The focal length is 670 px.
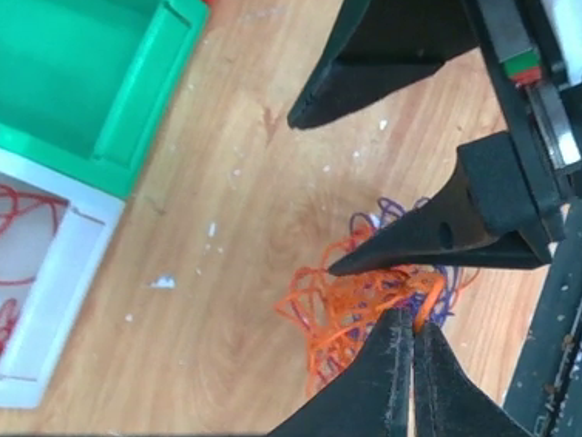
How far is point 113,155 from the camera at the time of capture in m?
0.381

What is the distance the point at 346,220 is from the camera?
0.423 meters

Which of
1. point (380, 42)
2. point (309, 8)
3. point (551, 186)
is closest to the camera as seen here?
point (551, 186)

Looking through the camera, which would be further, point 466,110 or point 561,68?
point 466,110

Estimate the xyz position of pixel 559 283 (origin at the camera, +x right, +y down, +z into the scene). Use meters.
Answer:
(0.181, 0.044, 0.427)

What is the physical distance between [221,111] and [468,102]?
0.159 m

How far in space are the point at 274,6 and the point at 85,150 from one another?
0.474 ft

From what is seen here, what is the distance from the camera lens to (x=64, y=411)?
408 millimetres

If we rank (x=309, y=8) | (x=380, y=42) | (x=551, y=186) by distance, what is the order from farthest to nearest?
(x=309, y=8) > (x=380, y=42) > (x=551, y=186)

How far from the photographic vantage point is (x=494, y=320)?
0.419 metres

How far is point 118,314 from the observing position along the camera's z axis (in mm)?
414

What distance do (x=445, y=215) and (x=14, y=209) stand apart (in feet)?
0.987

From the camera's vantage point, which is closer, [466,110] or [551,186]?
[551,186]

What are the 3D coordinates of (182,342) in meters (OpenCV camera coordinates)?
(-0.062, 0.074, 0.414)

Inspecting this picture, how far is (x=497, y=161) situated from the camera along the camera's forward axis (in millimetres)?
141

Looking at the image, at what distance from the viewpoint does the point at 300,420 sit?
88mm

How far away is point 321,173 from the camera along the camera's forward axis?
0.426m

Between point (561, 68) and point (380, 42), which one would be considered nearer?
point (561, 68)

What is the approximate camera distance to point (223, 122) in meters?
0.428

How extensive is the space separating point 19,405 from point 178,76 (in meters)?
0.196

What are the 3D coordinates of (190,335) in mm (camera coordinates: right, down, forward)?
(-58, 71, 414)

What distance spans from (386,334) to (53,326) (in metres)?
0.291

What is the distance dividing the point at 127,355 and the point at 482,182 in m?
0.315
